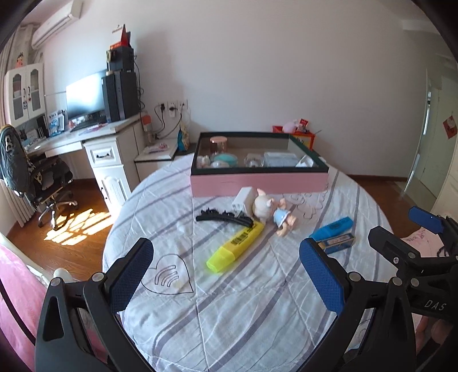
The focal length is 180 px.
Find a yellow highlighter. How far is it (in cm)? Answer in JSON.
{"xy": [239, 243], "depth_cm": 22.7}
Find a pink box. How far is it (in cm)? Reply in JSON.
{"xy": [286, 178], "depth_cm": 33.1}
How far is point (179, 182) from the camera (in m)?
0.378
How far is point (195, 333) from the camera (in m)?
0.134
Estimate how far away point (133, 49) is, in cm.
94.4
